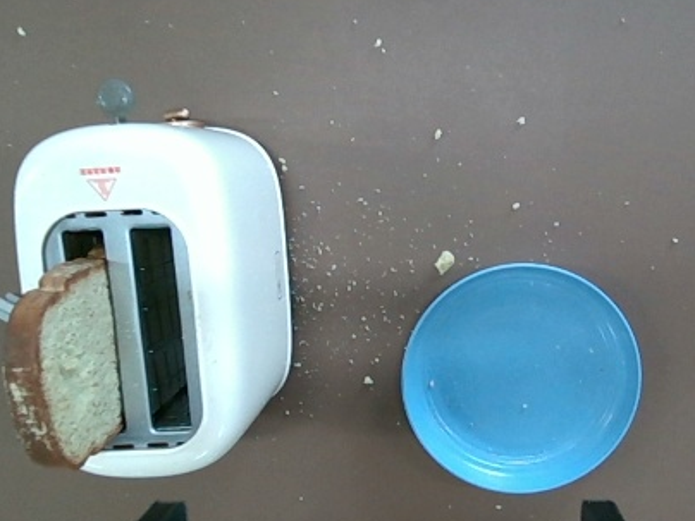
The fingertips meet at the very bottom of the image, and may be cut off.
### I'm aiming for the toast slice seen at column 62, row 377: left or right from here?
left

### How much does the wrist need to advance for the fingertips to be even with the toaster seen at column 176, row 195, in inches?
9.2

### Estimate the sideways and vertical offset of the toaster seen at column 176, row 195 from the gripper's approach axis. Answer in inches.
left by 5.4; up by 3.2

